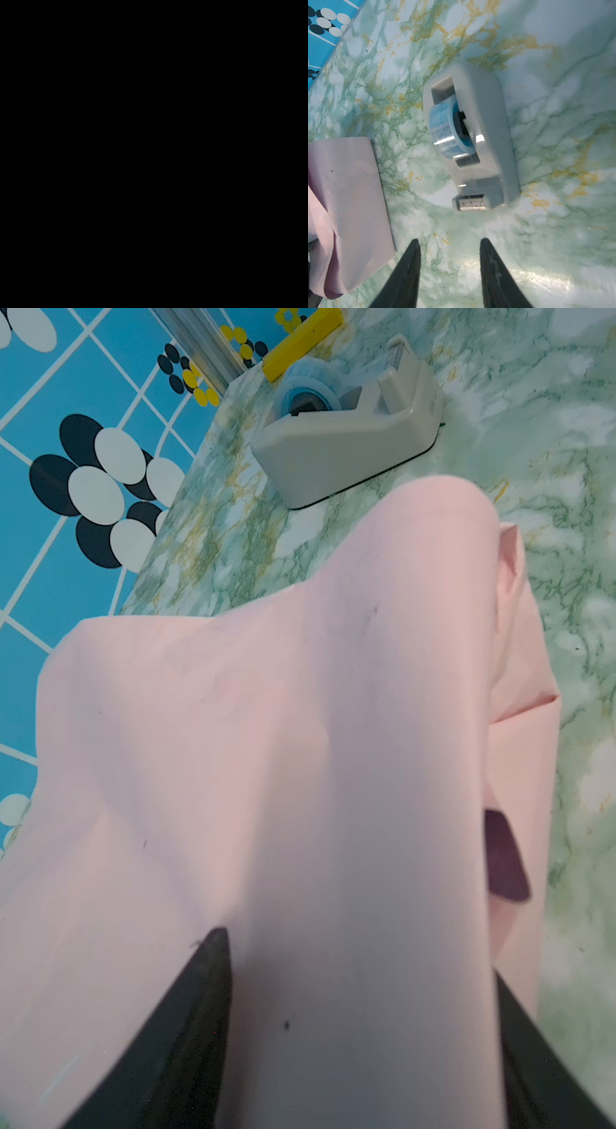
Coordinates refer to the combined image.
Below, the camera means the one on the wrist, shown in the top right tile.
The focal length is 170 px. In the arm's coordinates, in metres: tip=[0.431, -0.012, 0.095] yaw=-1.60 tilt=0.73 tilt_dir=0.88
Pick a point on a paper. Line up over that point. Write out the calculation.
Paper: pixel (345, 186)
Spot straight below the gripper: (497, 205)
Error right in the picture ≈ -0.192 m
Error up in the picture ≈ -0.002 m
Picture right, in the arm's axes = (cos(yaw), sin(yaw)) = (cos(-1.60), sin(-1.60)) = (-0.029, -1.000)
Picture up, in the arm's axes = (-sin(yaw), cos(yaw)) = (1.000, -0.029)
Move = error right × picture right + error up × picture up = -0.192 × (-0.029, -1.000) + (-0.002) × (1.000, -0.029) = (0.004, 0.192) m
Target = tip + move = (0.431, -0.012) + (0.004, 0.192) = (0.435, 0.180) m
Distance to move = √(0.004² + 0.192²) = 0.192 m
Lined up already (within 0.02 m)? 0.192 ≥ 0.02, so no
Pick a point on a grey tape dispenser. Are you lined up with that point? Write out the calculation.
Grey tape dispenser: pixel (476, 134)
Spot straight below the gripper: (497, 205)
Error right in the picture ≈ -0.001 m
Error up in the picture ≈ 0.061 m
Picture right, in the arm's axes = (cos(yaw), sin(yaw)) = (cos(-1.60), sin(-1.60)) = (-0.029, -1.000)
Picture up, in the arm's axes = (-sin(yaw), cos(yaw)) = (1.000, -0.029)
Move = error right × picture right + error up × picture up = -0.001 × (-0.029, -1.000) + 0.061 × (1.000, -0.029) = (0.061, -0.001) m
Target = tip + move = (0.431, -0.012) + (0.061, -0.001) = (0.492, -0.013) m
Distance to move = √(0.061² + (-0.001)²) = 0.061 m
Lined up (within 0.02 m)? 0.061 ≥ 0.02, so no
